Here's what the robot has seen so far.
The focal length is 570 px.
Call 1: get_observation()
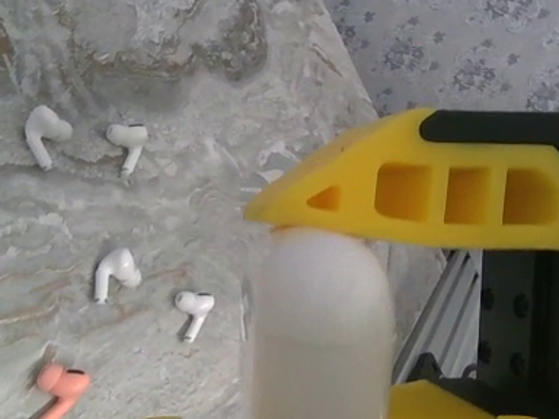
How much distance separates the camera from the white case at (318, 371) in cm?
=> 8.2 centimeters
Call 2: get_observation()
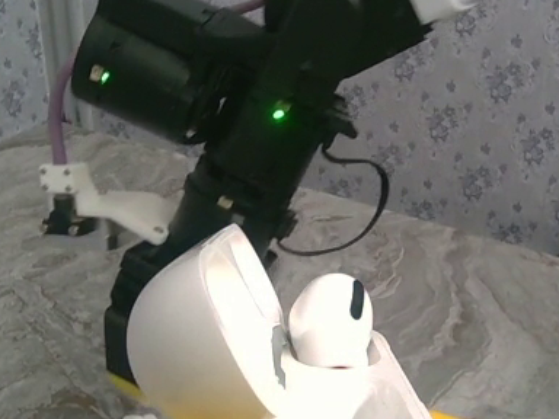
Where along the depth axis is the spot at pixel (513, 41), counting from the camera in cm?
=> 62.0 centimeters
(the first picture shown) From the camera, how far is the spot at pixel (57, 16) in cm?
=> 34.8 centimeters
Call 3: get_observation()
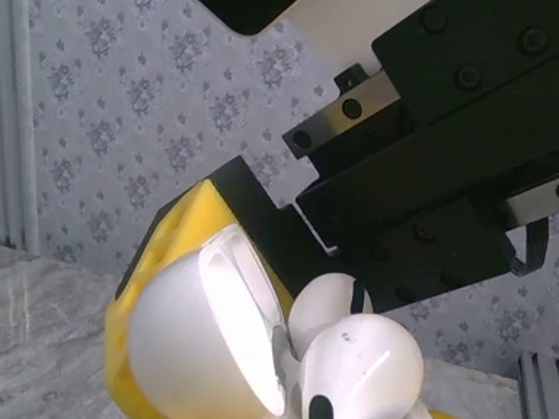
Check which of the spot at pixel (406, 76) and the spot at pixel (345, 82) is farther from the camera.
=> the spot at pixel (345, 82)
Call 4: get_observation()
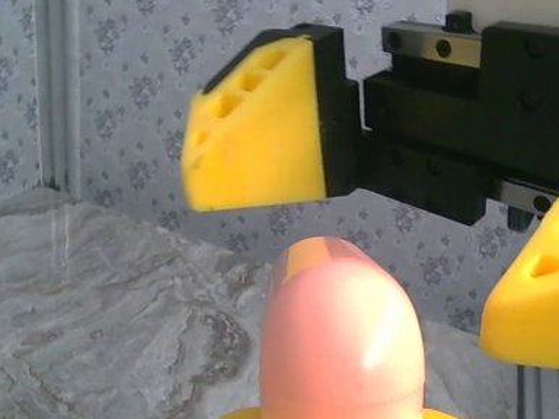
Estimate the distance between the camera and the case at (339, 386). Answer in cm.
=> 6.3 centimeters
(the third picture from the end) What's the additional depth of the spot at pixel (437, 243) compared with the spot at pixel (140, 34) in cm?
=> 35.4 centimeters
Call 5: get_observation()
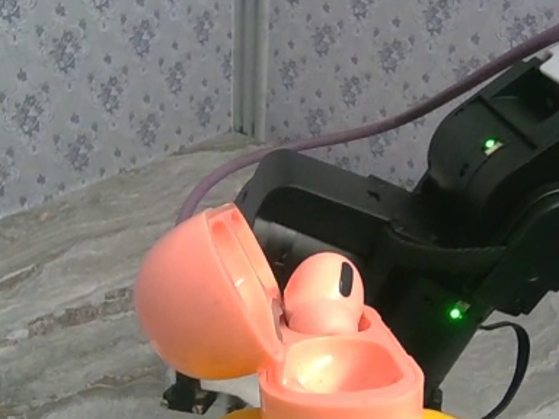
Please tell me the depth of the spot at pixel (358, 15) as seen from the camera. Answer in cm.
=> 82.1 centimeters
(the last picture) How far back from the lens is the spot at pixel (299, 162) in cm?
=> 23.9 centimeters
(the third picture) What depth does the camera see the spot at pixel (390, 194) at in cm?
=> 15.4 centimeters
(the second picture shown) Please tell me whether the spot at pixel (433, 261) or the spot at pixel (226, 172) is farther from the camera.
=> the spot at pixel (433, 261)
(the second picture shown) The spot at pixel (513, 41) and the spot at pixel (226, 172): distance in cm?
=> 46.0 centimeters
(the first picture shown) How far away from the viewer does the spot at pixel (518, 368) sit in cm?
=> 14.9 centimeters
